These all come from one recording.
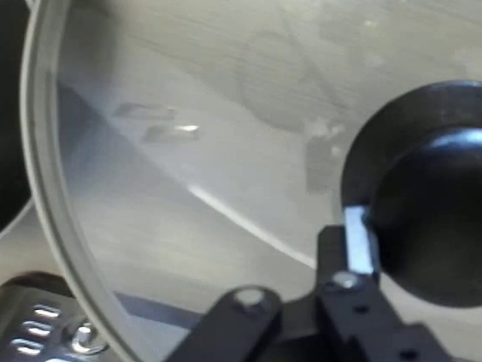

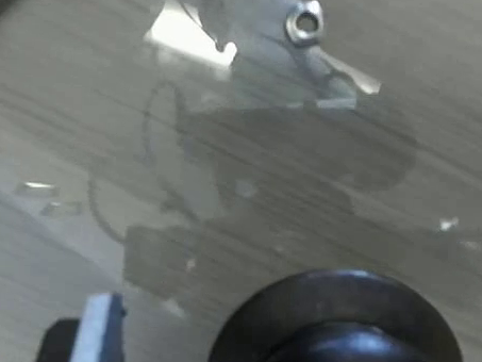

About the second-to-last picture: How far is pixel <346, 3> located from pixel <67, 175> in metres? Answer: Around 0.231 m
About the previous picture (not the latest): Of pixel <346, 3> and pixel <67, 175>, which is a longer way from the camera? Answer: Pixel <67, 175>
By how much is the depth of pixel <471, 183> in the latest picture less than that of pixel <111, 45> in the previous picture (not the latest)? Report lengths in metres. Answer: 0.206 m
